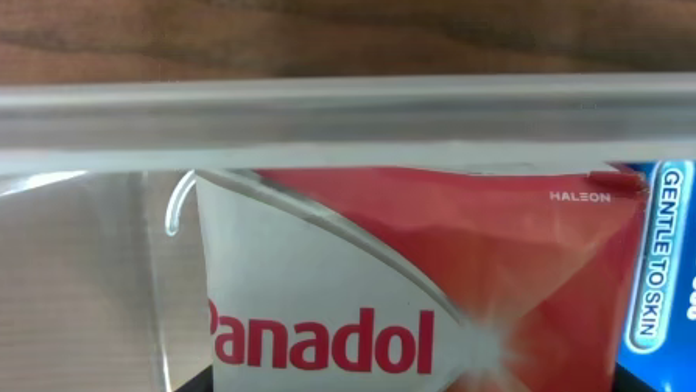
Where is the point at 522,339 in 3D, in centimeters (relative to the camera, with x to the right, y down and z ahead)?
(2.5, 2.1, 7.0)

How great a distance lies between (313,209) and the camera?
0.07 m

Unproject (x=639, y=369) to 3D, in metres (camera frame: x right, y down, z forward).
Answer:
(0.063, 0.037, 0.102)

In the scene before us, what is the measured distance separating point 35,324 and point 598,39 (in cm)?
17.7

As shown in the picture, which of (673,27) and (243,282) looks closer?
(243,282)

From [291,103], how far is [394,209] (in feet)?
0.24

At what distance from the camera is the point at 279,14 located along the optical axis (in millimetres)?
132

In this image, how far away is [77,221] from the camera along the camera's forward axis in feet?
0.48

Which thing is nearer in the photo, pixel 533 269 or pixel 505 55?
pixel 533 269

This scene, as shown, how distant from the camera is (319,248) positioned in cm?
7.1

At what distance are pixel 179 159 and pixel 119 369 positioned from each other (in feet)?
0.22

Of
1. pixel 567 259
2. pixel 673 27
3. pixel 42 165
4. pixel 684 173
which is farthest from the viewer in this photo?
pixel 42 165

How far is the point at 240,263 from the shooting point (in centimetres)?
7.1

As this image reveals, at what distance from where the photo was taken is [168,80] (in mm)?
138

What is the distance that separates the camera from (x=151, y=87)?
0.14 m

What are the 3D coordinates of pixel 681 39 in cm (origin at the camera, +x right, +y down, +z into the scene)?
(8.7, -4.1, 12.3)

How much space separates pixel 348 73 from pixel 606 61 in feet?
0.22

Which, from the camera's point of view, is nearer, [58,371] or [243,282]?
[243,282]

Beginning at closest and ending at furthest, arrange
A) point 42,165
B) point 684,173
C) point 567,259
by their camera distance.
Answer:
point 567,259
point 684,173
point 42,165

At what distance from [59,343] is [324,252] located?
0.406 ft

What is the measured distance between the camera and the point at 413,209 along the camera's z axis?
7.0 cm

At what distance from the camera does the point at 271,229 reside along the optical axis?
0.07 meters
